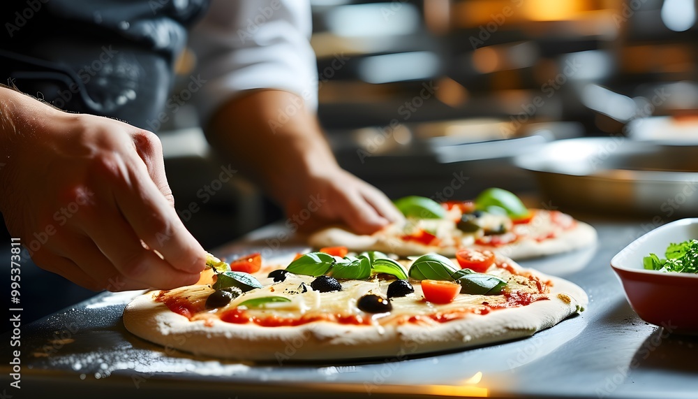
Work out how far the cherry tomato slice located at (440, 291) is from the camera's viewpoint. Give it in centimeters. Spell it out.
Sixty-six centimetres
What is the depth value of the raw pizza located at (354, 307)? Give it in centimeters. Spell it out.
Sixty-five centimetres
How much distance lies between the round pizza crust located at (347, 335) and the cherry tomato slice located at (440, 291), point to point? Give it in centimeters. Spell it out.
Eight centimetres
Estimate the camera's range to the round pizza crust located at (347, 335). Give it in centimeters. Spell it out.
Sixty-one centimetres
